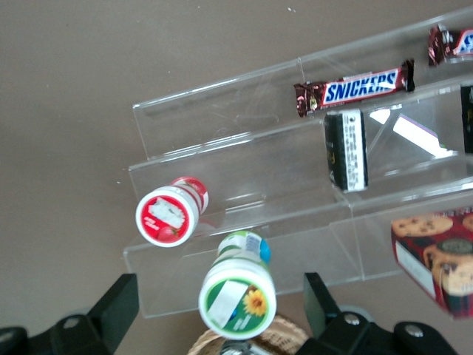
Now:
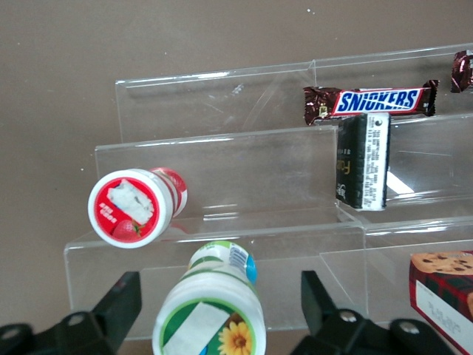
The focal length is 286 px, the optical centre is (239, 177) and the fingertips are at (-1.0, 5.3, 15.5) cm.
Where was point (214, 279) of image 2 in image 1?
[235, 264]
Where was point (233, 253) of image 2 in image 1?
[248, 240]
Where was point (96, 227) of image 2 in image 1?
[144, 234]
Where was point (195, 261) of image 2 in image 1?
[221, 249]
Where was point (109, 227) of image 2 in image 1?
[154, 233]
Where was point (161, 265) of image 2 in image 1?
[197, 251]
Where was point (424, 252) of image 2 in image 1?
[402, 217]
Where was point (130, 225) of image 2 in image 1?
[169, 230]
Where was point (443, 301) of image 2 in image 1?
[412, 256]
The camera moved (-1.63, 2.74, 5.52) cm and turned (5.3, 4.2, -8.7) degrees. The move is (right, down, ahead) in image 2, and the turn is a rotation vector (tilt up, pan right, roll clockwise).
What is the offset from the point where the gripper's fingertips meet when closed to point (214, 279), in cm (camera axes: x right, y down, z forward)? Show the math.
Match in image 1: (235, 264)
Lens distortion: small
With the camera's turn undone = (235, 264) rotated by (-5.3, -4.2, 8.7) degrees = (198, 291)
Shift in x = 198 - 214 = -16 px
Pixels from centre = 198 - 239 = -41 px
Depth = (focal length * move right - pixels from centre * move ahead) / shift = (286 * (-1.63) - (-41) * 5.52) / (-16) = (-466.18 - (-226.32)) / (-16) = -239.86 / (-16) = 15.0 cm
Right of the camera = (x - centre x) * depth / focal length = (214 - 239) * 15.0 / 286 = -1.3 cm
Down from the camera = (y - centre y) * depth / focal length = (279 - 177) * 15.0 / 286 = 5.3 cm
Offset = (right, down, depth) - fingertips = (-1.3, 5.3, 15.0) - (-1.0, 5.3, 15.5) = (-0.3, 0.0, -0.5) cm
Between the fingers? yes
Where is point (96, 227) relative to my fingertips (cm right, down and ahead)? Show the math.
Match in image 1: (144, 234)
Lens distortion: small
With the camera's turn undone = (144, 234) rotated by (-5.3, -4.2, 8.7) degrees = (108, 247)
Shift in y = 247 - 227 = 20 px
Pixels from centre = 247 - 177 = 70 px
Depth = (focal length * move down - pixels from centre * move ahead) / shift = (286 * 2.74 - 70 * 5.52) / 20 = (783.64 - 386.4) / 20 = 397.24 / 20 = 19.9 cm
Right of the camera ≈ -10.1 cm
Down from the camera ≈ 3.5 cm
Offset = (right, down, depth) - fingertips = (-10.1, 3.5, 19.9) - (-1.0, 5.3, 15.5) = (-9.1, -1.8, 4.4) cm
Between the fingers? no
